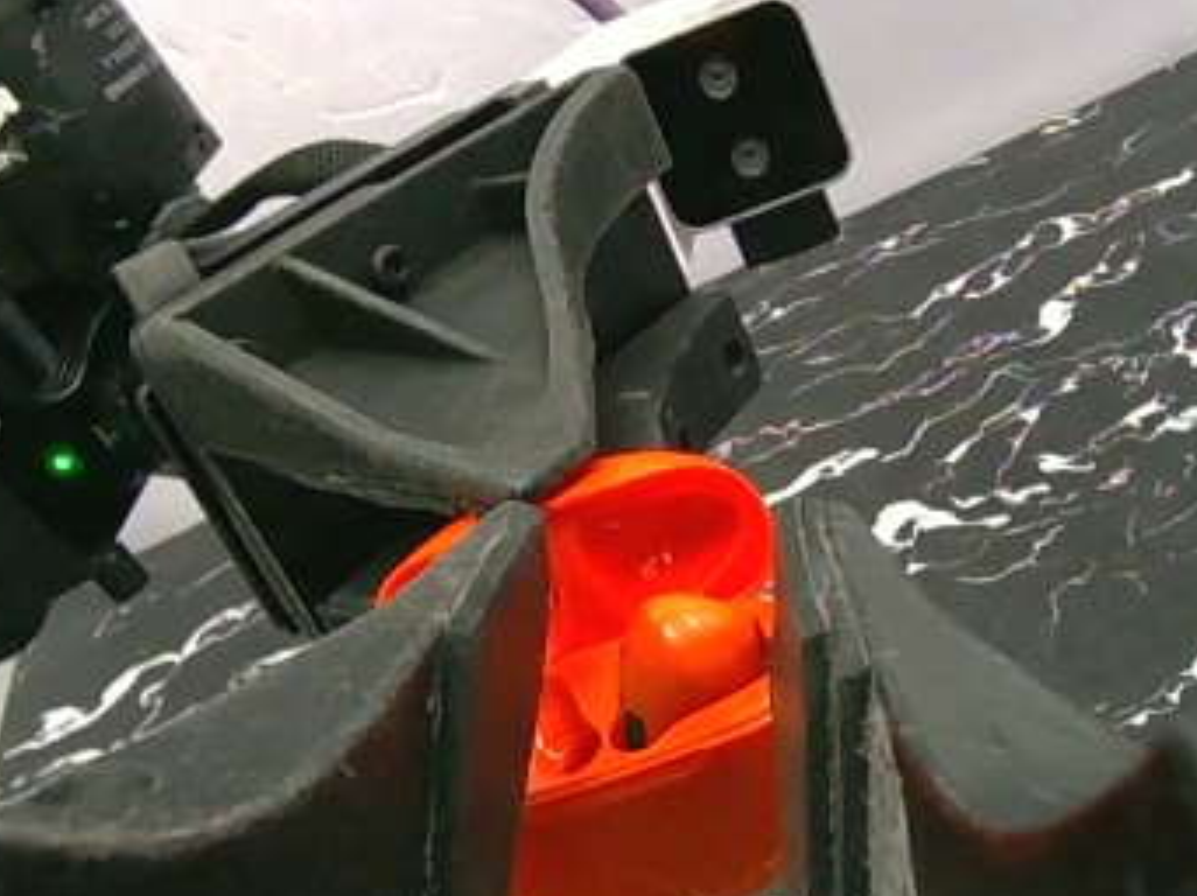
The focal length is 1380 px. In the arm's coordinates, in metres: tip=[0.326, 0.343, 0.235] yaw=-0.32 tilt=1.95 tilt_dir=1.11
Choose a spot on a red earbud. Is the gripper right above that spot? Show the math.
Red earbud: pixel (687, 645)
Where the gripper would land: (682, 581)
Gap right in the picture ≈ 0.000 m
Gap up in the picture ≈ -0.009 m
Picture right, in the arm's axes = (cos(yaw), sin(yaw)) = (cos(-0.32), sin(-0.32)) = (0.949, -0.315)
Picture up, in the arm's axes = (-sin(yaw), cos(yaw)) = (0.315, 0.949)
Move = gap right × picture right + gap up × picture up = 0.000 × (0.949, -0.315) + (-0.009) × (0.315, 0.949) = (-0.003, -0.009) m
Goal = tip + move = (0.326, 0.343) + (-0.003, -0.009) = (0.323, 0.334) m
Length of the move = √((-0.003)² + (-0.009)²) = 0.009 m
Lined up (within 0.02 m)? 0.009 < 0.02, so yes
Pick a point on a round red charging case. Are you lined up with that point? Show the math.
Round red charging case: pixel (642, 838)
Where the gripper would land: (682, 581)
Gap right in the picture ≈ -0.010 m
Gap up in the picture ≈ -0.018 m
Picture right, in the arm's axes = (cos(yaw), sin(yaw)) = (cos(-0.32), sin(-0.32)) = (0.949, -0.315)
Picture up, in the arm's axes = (-sin(yaw), cos(yaw)) = (0.315, 0.949)
Move = gap right × picture right + gap up × picture up = -0.010 × (0.949, -0.315) + (-0.018) × (0.315, 0.949) = (-0.015, -0.014) m
Goal = tip + move = (0.326, 0.343) + (-0.015, -0.014) = (0.311, 0.329) m
Length of the move = √((-0.015)² + (-0.014)²) = 0.021 m
Lined up (within 0.02 m)? 0.021 ≥ 0.02, so no
